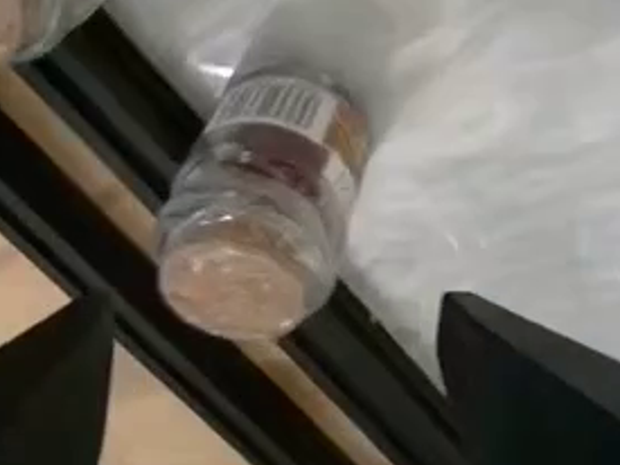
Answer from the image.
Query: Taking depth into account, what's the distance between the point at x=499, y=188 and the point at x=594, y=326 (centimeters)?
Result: The Euclidean distance from the point at x=499, y=188 to the point at x=594, y=326 measures 5.5 cm.
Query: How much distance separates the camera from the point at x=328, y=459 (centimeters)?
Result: Looking through the camera, the point at x=328, y=459 is about 28.3 cm away.
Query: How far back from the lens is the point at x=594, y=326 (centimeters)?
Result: From the lens, the point at x=594, y=326 is about 22.0 cm away.
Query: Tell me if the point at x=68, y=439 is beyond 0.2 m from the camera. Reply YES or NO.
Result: NO
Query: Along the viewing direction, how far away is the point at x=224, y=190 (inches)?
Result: The point at x=224, y=190 appears at a camera distance of 5.8 in.
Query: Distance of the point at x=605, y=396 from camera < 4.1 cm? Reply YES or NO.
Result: NO
